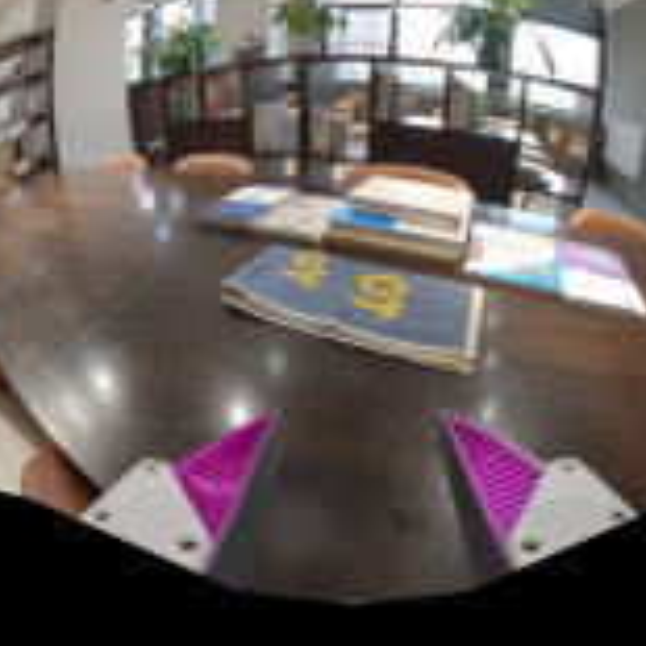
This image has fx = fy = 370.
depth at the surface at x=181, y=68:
1.853 m
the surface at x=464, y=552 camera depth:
0.243 m
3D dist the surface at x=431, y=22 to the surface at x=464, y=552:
6.424 m
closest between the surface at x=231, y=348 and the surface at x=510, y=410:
the surface at x=510, y=410
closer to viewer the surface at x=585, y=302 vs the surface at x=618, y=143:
the surface at x=585, y=302
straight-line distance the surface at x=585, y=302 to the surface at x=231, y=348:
0.554 m
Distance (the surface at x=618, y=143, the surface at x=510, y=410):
5.325 m
